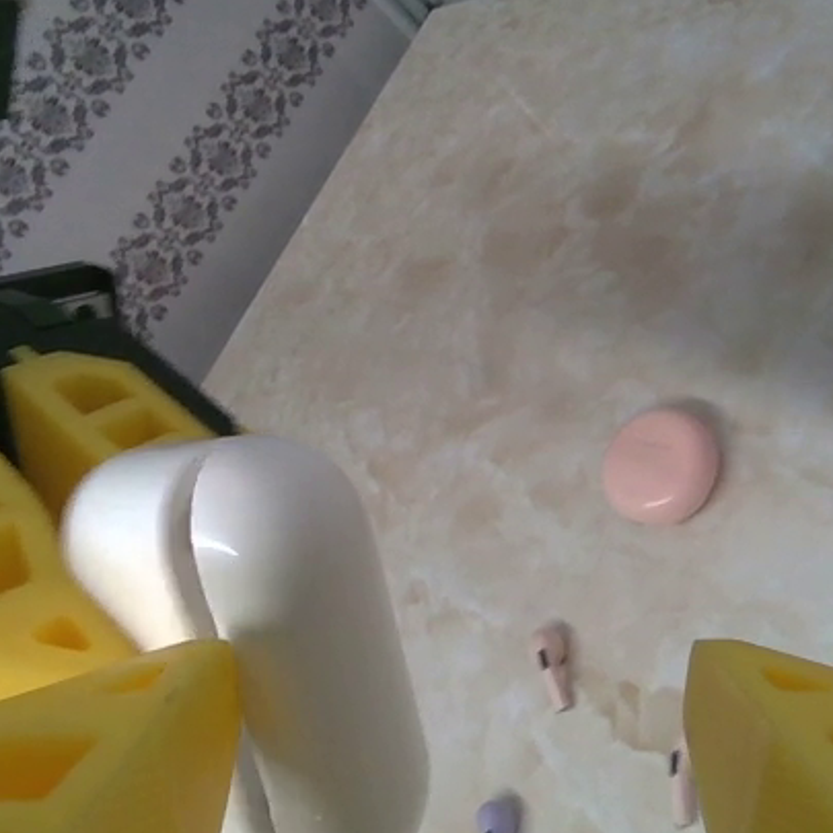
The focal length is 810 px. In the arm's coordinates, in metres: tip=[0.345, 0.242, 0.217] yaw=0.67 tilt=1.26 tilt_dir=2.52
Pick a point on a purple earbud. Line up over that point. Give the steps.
Purple earbud: pixel (500, 825)
Spot straight below the gripper: right of the image
Gap right in the image ≈ -0.147 m
Gap up in the image ≈ 0.032 m
Image right, in the arm's axes = (cos(yaw), sin(yaw)) = (cos(0.67), sin(0.67)) = (0.784, 0.621)
Image up, in the arm's axes = (-sin(yaw), cos(yaw)) = (-0.621, 0.784)
Move = gap right × image right + gap up × image up = -0.147 × (0.784, 0.621) + 0.032 × (-0.621, 0.784) = (-0.135, -0.066) m
New position = tip + move = (0.345, 0.242) + (-0.135, -0.066) = (0.210, 0.176) m
Distance to move = √((-0.135)² + (-0.066)²) = 0.150 m
Lined up to begin with (within 0.02 m)? 0.150 ≥ 0.02, so no
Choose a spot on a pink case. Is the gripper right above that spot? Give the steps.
Pink case: pixel (665, 465)
Spot straight below the gripper: right of the image
Gap right in the image ≈ -0.049 m
Gap up in the image ≈ 0.145 m
Image right, in the arm's axes = (cos(yaw), sin(yaw)) = (cos(0.67), sin(0.67)) = (0.784, 0.621)
Image up, in the arm's axes = (-sin(yaw), cos(yaw)) = (-0.621, 0.784)
Move = gap right × image right + gap up × image up = -0.049 × (0.784, 0.621) + 0.145 × (-0.621, 0.784) = (-0.128, 0.083) m
New position = tip + move = (0.345, 0.242) + (-0.128, 0.083) = (0.217, 0.325) m
Distance to move = √((-0.128)² + 0.083²) = 0.153 m
Lined up (within 0.02 m)? 0.153 ≥ 0.02, so no
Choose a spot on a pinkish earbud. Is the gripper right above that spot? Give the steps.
Pinkish earbud: pixel (554, 663)
Spot straight below the gripper: right of the image
Gap right in the image ≈ -0.117 m
Gap up in the image ≈ 0.086 m
Image right, in the arm's axes = (cos(yaw), sin(yaw)) = (cos(0.67), sin(0.67)) = (0.784, 0.621)
Image up, in the arm's axes = (-sin(yaw), cos(yaw)) = (-0.621, 0.784)
Move = gap right × image right + gap up × image up = -0.117 × (0.784, 0.621) + 0.086 × (-0.621, 0.784) = (-0.145, -0.005) m
New position = tip + move = (0.345, 0.242) + (-0.145, -0.005) = (0.200, 0.237) m
Distance to move = √((-0.145)² + (-0.005)²) = 0.145 m
Lined up (within 0.02 m)? 0.145 ≥ 0.02, so no
